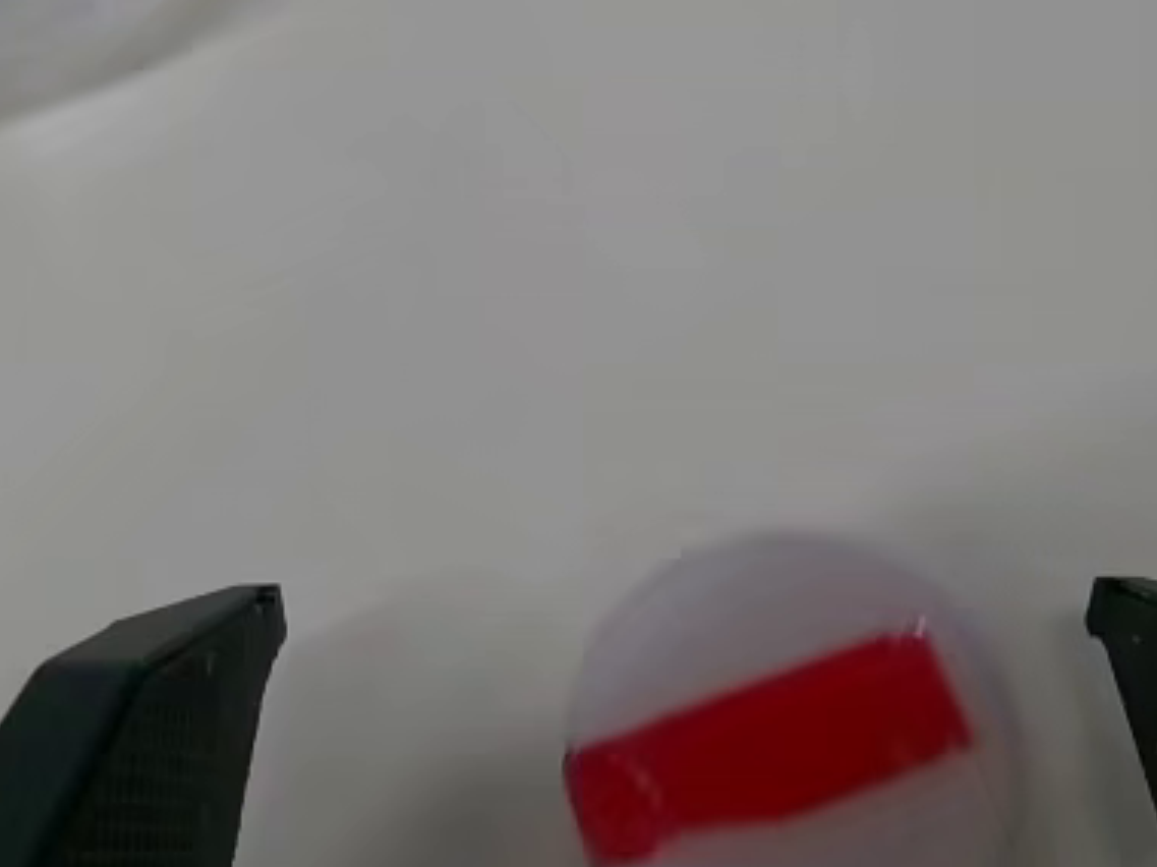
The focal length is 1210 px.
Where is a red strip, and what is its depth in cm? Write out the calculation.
Position in the image: (816, 731)
Opposite edges: (579, 817), (947, 686)
Size in pixels = √((947 − 579)² + (817 − 686)²) = 391 px
Physical size ≈ 3.0 cm
Depth = focal length × physical size ÷ size in pixels = 1210 × 3.0 ÷ 391 = 9.3 cm
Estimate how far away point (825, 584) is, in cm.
9.9
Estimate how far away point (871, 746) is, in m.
0.090
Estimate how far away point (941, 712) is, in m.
0.091
